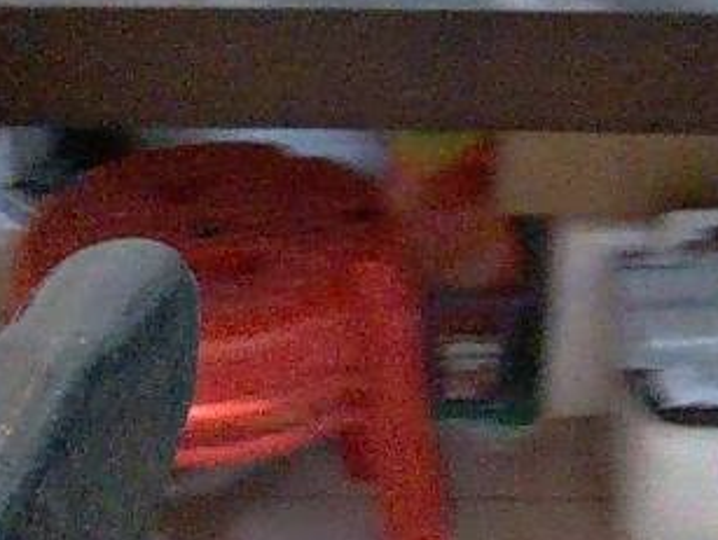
From the camera's point of view, which is nearer: the point at (x=216, y=230) or the point at (x=677, y=508)? Answer in a sentence. It looks like the point at (x=216, y=230) is nearer.
Estimate the camera's range to the point at (x=695, y=393). No need to be exact. Answer in a sentence. The point at (x=695, y=393) sits about 91 cm away.
How far would I have to move to get from the point at (x=167, y=225) to the point at (x=286, y=188) in a straight line? No need to be exact. Tell me briefly. Looks like 10 cm.
Would the point at (x=653, y=531) be farther from the viewpoint than the point at (x=286, y=188)? (yes/no) yes
